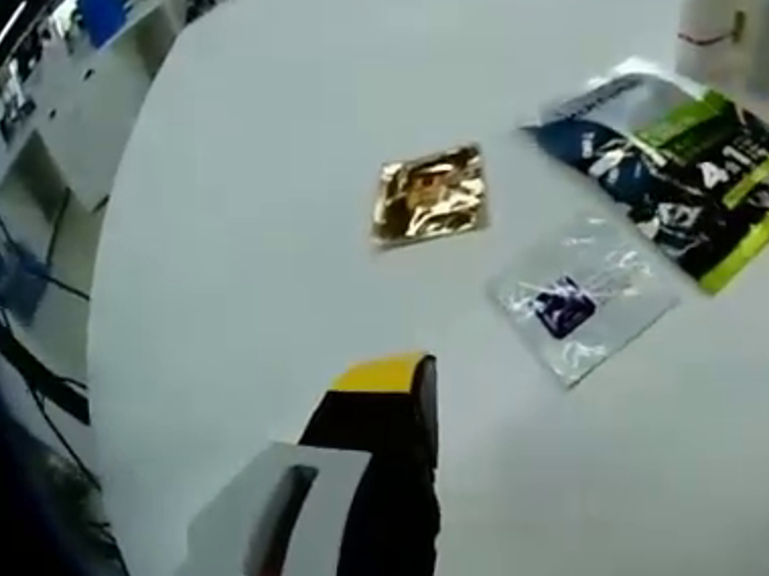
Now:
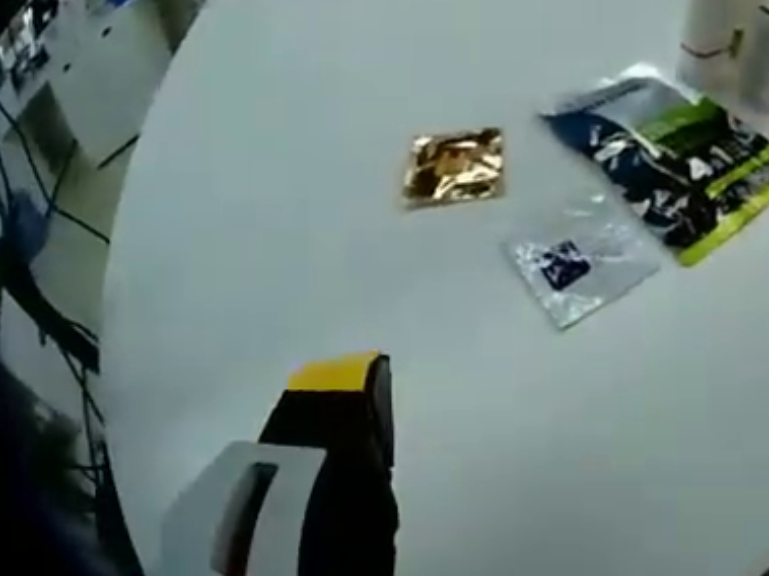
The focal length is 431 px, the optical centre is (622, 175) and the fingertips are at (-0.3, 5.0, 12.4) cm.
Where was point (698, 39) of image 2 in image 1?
[698, 25]
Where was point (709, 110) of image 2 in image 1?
[716, 105]
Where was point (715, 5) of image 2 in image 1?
out of view
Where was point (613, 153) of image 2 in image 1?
[611, 164]
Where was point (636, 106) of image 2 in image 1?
[632, 107]
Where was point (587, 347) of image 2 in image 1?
[600, 406]
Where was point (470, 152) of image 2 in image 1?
[446, 176]
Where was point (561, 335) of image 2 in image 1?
[567, 393]
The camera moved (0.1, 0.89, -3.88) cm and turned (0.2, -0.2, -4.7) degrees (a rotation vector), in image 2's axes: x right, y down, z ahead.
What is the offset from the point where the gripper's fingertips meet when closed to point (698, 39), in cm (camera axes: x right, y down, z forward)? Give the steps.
In image 1: (698, 25)
Lens distortion: small
With the camera's turn undone = (698, 25) rotated by (-0.2, 0.2, 4.7) degrees = (711, 33)
Shift in x = 711 - 698 = 13 px
Pixels from centre = 711 - 622 = 89 px
Depth = (focal length · move right - pixels from centre · move ahead) / shift = (431 · 0.1 - 89 · (-3.88)) / 13 = (43.1 - (-345.32)) / 13 = 388.42 / 13 = 29.9 cm
Right of the camera ≈ 5.5 cm
Down from the camera ≈ -9.9 cm
From the fingertips = (right, down, depth) - fingertips = (5.5, -9.9, 29.9) - (-0.3, 5.0, 12.4) = (5.8, -14.9, 17.5) cm
Is that point where the fingertips would close? no
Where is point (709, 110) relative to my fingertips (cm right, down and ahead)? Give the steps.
In image 1: (716, 105)
Lens distortion: small
With the camera's turn undone = (716, 105) rotated by (-0.2, 0.2, 4.7) degrees = (723, 114)
Shift in x = 723 - 709 = 14 px
Pixels from centre = 723 - 622 = 101 px
Depth = (focal length · move right - pixels from centre · move ahead) / shift = (431 · 0.1 - 101 · (-3.88)) / 14 = (43.1 - (-391.88)) / 14 = 434.98 / 14 = 31.1 cm
Right of the camera ≈ 6.4 cm
Down from the camera ≈ -4.8 cm
From the fingertips = (right, down, depth) - fingertips = (6.4, -4.8, 31.1) - (-0.3, 5.0, 12.4) = (6.7, -9.8, 18.7) cm
Is that point where the fingertips would close? no
